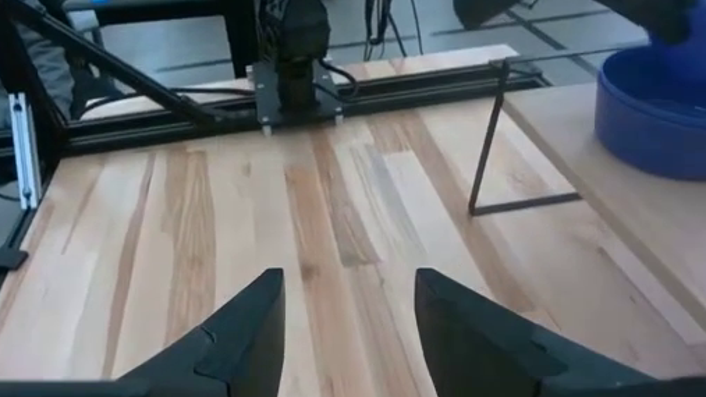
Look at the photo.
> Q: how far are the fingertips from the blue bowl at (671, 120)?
roughly 29.3 cm
